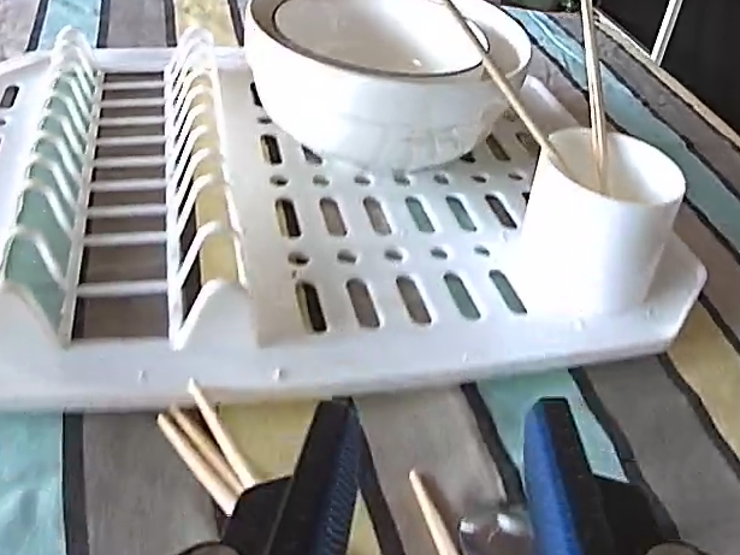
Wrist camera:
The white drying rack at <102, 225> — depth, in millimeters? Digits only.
322
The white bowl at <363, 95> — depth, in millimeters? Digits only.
331
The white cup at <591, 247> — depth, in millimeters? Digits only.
312
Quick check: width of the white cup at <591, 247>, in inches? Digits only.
2.5
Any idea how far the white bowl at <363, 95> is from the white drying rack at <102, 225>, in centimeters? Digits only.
13.7
